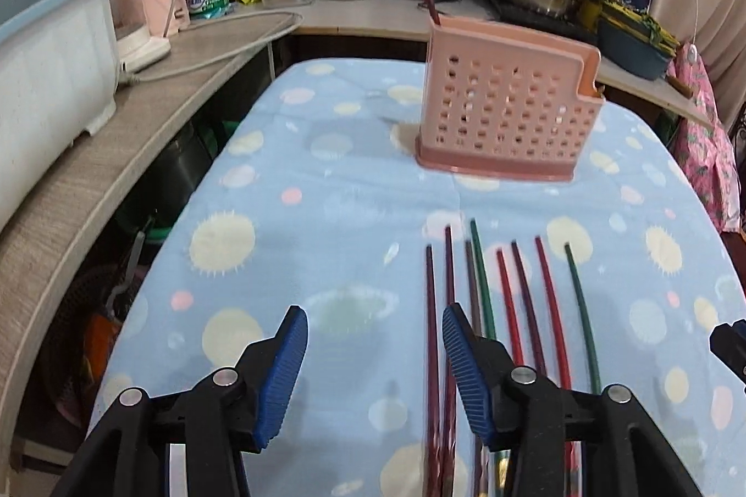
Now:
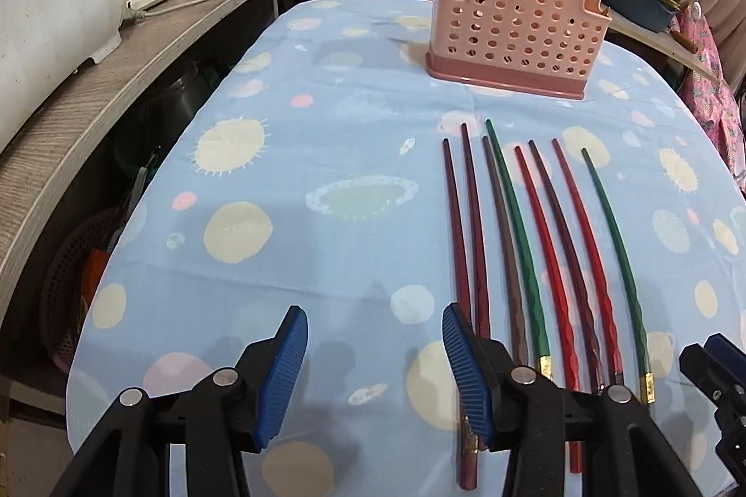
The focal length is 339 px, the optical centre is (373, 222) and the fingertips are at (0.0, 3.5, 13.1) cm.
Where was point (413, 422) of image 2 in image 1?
out of view
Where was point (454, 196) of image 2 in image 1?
[433, 309]
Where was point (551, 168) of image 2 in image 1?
[530, 271]
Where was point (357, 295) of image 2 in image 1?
[338, 404]
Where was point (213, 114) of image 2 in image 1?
[206, 204]
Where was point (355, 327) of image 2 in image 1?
[336, 432]
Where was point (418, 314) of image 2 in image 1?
[392, 423]
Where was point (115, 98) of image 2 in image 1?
[111, 188]
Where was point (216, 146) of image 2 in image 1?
[209, 243]
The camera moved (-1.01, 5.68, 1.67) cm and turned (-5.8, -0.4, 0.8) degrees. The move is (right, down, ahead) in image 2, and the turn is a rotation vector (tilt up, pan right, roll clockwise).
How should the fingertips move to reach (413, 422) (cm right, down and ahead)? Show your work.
Match in image 1: out of view, so can't triangulate
Depth ≈ 14.8 cm
Right of the camera ≈ 2.0 cm
Down from the camera ≈ 10.0 cm
From the fingertips = (right, down, depth) − fingertips = (2.0, 10.0, 14.8) − (0.0, 3.5, 13.1) = (2.0, 6.5, 1.7) cm
Between the fingers? no
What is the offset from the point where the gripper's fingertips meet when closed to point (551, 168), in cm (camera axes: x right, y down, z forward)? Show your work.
Match in image 1: (530, 271)
Lens distortion: too large to triangulate
Depth ≈ 24.8 cm
Right of the camera ≈ 14.5 cm
Down from the camera ≈ -4.4 cm
From the fingertips = (right, down, depth) − fingertips = (14.5, -4.4, 24.8) − (0.0, 3.5, 13.1) = (14.5, -7.9, 11.7) cm
Between the fingers? no
